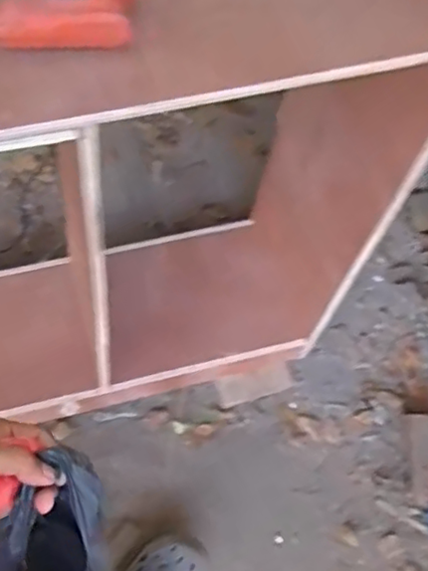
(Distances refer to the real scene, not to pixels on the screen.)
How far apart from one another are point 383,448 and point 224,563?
50.6 cm

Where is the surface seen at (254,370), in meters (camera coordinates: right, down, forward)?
(0.097, 0.222, 1.680)

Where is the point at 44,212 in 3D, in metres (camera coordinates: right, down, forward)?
(-0.578, -0.249, 1.982)

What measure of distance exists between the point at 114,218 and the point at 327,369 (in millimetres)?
784

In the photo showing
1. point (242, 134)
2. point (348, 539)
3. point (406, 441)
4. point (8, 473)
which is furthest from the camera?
point (242, 134)

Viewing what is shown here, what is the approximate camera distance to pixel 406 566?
59.66 inches

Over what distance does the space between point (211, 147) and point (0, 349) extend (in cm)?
94.7

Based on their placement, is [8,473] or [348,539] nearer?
[8,473]

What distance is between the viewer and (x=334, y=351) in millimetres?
1798

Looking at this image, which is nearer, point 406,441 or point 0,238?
point 406,441

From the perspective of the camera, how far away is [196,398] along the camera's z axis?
163.4 cm

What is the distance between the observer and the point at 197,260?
1.618 meters

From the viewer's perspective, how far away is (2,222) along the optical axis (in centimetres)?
190.5

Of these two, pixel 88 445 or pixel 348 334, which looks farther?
pixel 348 334

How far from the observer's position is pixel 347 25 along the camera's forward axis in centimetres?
83.3

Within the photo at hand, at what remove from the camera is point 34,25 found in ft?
2.214

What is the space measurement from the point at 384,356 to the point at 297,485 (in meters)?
0.459

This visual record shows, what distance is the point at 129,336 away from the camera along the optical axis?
152.0 centimetres

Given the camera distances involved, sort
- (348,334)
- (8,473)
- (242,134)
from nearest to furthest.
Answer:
1. (8,473)
2. (348,334)
3. (242,134)

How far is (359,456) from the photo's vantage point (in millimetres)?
1642

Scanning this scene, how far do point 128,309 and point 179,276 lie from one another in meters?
0.162

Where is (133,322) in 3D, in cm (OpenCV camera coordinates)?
(-20.9, 9.1, 153.3)

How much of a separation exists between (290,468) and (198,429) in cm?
24.2
